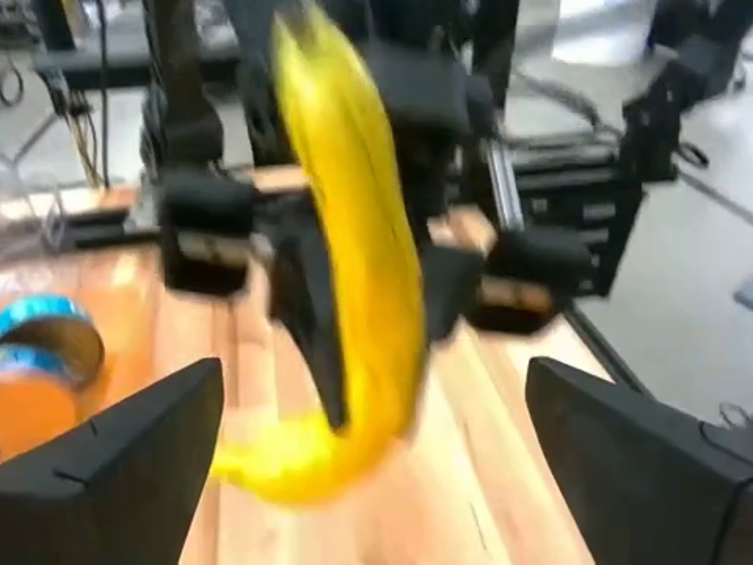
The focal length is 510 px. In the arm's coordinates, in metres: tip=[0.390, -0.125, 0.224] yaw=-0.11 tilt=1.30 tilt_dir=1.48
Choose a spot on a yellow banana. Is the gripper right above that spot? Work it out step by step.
Yellow banana: pixel (325, 93)
Going straight down, the gripper lands: below the picture
Offset right in the picture ≈ -0.009 m
Offset up in the picture ≈ 0.039 m
Picture right, in the arm's axes = (cos(yaw), sin(yaw)) = (cos(-0.11), sin(-0.11)) = (0.994, -0.110)
Picture up, in the arm's axes = (-sin(yaw), cos(yaw)) = (0.110, 0.994)
Move = offset right × picture right + offset up × picture up = -0.009 × (0.994, -0.110) + 0.039 × (0.110, 0.994) = (-0.005, 0.040) m
Target = tip + move = (0.390, -0.125) + (-0.005, 0.040) = (0.385, -0.085) m
Length of the move = √((-0.005)² + 0.040²) = 0.040 m
Lined up (within 0.02 m)? 0.040 ≥ 0.02, so no
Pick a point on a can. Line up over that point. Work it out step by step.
Can: pixel (11, 408)
Going straight down, the gripper lands: below the picture
Offset right in the picture ≈ -0.241 m
Offset up in the picture ≈ 0.154 m
Picture right, in the arm's axes = (cos(yaw), sin(yaw)) = (cos(-0.11), sin(-0.11)) = (0.994, -0.110)
Picture up, in the arm's axes = (-sin(yaw), cos(yaw)) = (0.110, 0.994)
Move = offset right × picture right + offset up × picture up = -0.241 × (0.994, -0.110) + 0.154 × (0.110, 0.994) = (-0.223, 0.180) m
Target = tip + move = (0.390, -0.125) + (-0.223, 0.180) = (0.167, 0.055) m
Length of the move = √((-0.223)² + 0.180²) = 0.287 m
Lined up before the move (within 0.02 m)? 0.287 ≥ 0.02, so no
